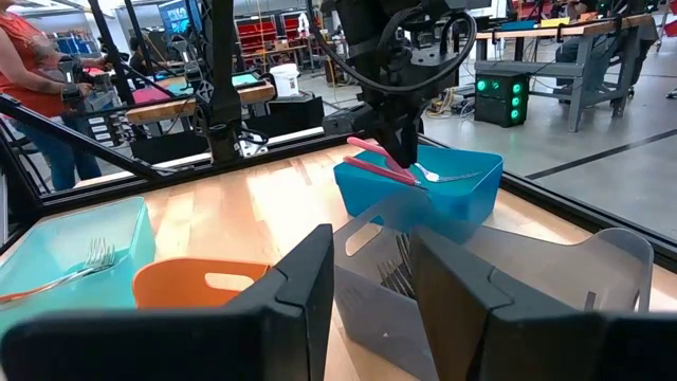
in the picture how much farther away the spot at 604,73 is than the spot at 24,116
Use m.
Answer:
2.50
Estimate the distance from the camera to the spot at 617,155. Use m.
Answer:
2.50
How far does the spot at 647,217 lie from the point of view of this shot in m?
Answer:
1.78
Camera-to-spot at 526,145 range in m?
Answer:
2.94
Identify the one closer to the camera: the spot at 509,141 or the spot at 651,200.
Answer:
spot at 651,200
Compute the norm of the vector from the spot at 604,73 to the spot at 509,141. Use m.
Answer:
1.06
